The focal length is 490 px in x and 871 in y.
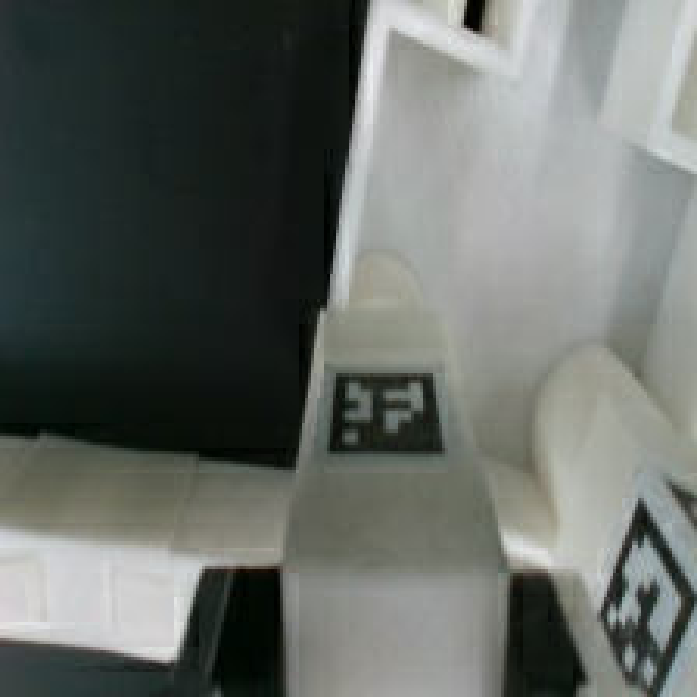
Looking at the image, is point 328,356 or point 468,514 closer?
point 468,514

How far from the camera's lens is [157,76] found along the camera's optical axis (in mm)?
138

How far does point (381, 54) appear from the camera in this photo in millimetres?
114

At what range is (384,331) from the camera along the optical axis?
0.103 m

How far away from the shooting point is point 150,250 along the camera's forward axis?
0.148 metres

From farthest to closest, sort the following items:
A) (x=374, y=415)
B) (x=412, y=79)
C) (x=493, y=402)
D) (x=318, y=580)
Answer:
(x=493, y=402) > (x=412, y=79) > (x=374, y=415) > (x=318, y=580)

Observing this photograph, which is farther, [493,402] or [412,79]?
[493,402]

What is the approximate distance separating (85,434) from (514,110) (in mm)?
144

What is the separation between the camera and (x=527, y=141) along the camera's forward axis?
142mm

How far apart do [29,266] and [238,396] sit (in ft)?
0.214

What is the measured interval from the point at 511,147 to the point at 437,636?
99 mm

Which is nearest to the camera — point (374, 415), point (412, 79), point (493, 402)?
point (374, 415)

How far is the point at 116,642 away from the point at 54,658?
5.9cm

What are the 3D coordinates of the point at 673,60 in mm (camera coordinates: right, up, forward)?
(78, 39, 120)

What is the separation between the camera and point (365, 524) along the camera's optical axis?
7.1 cm

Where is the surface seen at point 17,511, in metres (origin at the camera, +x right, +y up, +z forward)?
(-0.093, -0.026, 0.136)

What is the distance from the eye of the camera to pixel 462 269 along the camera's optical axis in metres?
0.150

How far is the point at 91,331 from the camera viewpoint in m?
0.153

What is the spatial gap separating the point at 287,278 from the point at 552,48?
84 mm

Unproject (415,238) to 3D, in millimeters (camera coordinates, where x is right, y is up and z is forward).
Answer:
(19, 18, 147)

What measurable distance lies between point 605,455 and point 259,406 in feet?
0.327

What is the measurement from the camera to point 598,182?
0.145 metres
